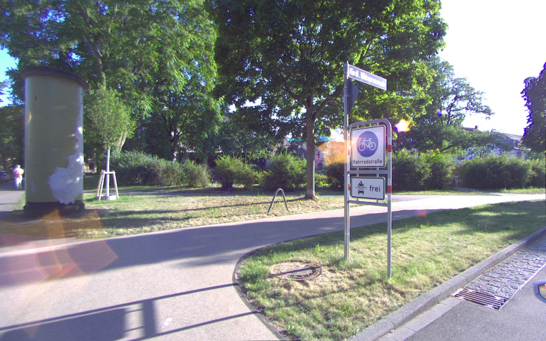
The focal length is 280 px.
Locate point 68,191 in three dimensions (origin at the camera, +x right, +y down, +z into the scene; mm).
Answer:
(-6213, 539, 8403)

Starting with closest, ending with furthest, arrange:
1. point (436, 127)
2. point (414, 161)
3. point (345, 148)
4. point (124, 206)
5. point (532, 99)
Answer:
1. point (345, 148)
2. point (124, 206)
3. point (532, 99)
4. point (414, 161)
5. point (436, 127)

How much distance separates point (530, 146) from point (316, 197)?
11.0m

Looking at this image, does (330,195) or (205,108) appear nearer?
(330,195)

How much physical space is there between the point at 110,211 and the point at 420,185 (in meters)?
18.2

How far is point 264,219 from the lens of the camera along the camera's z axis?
7.54 metres

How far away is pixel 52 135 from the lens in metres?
8.09

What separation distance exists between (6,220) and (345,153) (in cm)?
865

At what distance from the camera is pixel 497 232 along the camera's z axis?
6.80 metres

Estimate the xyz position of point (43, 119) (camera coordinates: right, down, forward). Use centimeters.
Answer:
(-661, -147, 801)

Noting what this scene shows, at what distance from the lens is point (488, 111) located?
48160 millimetres

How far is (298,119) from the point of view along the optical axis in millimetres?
12674

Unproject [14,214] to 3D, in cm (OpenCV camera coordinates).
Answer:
(-760, 118, 816)

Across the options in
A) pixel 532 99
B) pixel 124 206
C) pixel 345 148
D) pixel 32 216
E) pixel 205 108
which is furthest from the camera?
pixel 205 108

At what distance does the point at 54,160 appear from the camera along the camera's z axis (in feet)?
26.7

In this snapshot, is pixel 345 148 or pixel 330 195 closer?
pixel 345 148

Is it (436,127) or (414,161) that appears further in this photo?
(436,127)

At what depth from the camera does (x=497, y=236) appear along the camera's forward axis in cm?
629

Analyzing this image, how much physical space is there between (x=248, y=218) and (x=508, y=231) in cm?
646

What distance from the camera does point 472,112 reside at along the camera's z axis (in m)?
53.3

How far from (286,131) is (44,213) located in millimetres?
9303

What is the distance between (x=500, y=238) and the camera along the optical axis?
6.18 m

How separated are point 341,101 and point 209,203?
24.4ft
